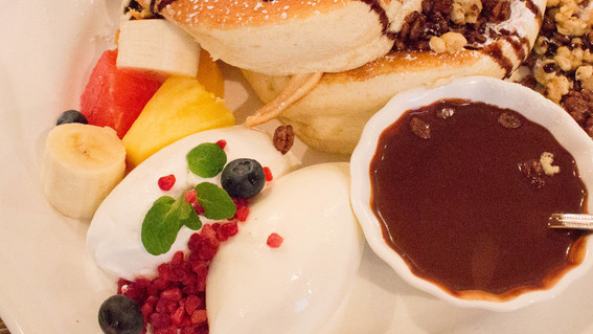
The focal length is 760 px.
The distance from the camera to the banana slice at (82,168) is 25.4 cm.
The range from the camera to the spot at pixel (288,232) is 24.4 cm.
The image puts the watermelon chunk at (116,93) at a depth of 28.3 cm.
